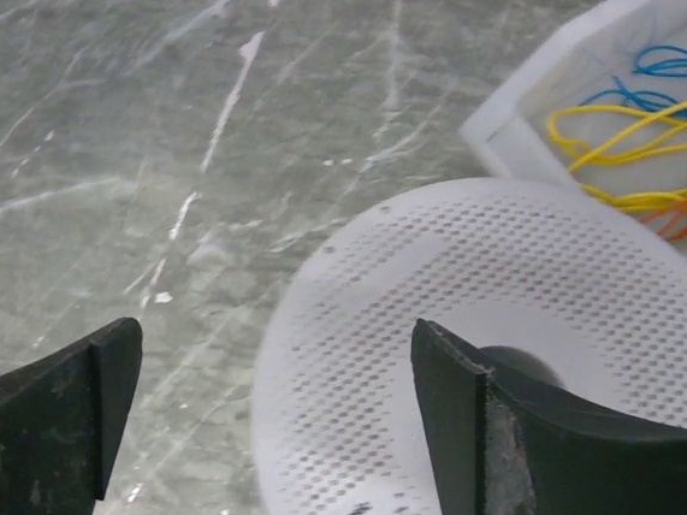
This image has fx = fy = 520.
Query: The white bin at (546, 101) within 90 mm of the fingers' ends? True or false?
Result: False.
Query: Say the depth of the white perforated spool at (522, 343).
Result: 210 mm.
Query: Quick one: lateral offset from the jaws to the white perforated spool at (522, 343)?
Result: 97 mm to the right.
